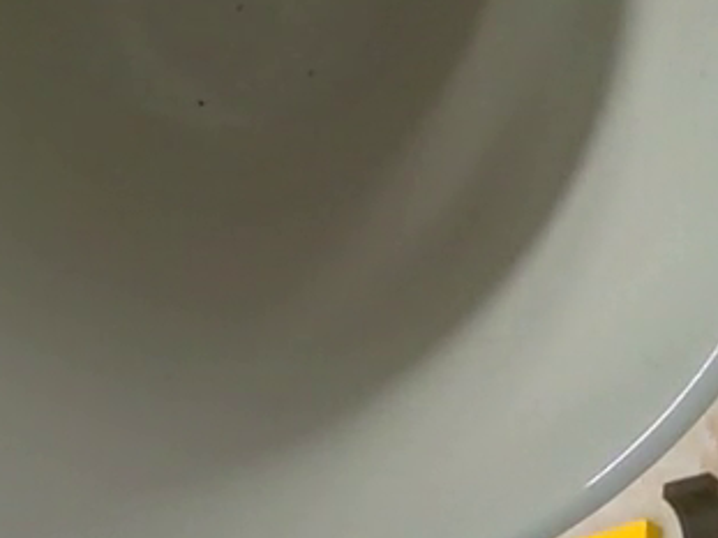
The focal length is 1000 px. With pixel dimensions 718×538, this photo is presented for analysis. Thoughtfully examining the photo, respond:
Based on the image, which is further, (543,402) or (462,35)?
(462,35)

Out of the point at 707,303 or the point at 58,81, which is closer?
the point at 707,303

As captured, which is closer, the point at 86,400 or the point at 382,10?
the point at 86,400

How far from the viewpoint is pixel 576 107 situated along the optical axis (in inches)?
4.22

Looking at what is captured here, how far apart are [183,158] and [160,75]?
1.1 cm

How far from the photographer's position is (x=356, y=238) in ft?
0.391

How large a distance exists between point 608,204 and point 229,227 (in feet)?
0.147

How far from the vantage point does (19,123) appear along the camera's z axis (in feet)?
0.351

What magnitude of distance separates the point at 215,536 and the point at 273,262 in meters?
0.039

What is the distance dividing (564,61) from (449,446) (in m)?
0.044

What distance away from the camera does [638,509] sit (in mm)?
576

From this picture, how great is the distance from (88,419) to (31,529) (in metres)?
0.015

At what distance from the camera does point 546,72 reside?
11.1 cm

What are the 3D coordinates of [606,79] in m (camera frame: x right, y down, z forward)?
(0.025, -0.019, 0.104)

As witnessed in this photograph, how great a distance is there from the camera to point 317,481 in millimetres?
95

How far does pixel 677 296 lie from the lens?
0.290 feet

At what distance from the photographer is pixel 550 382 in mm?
95

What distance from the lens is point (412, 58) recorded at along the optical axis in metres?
0.124

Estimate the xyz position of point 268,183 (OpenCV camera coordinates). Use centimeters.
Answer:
(-1.1, -1.0, 12.4)

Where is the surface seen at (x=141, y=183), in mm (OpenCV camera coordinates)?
(-26, -10, 118)

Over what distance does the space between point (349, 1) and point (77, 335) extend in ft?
0.180
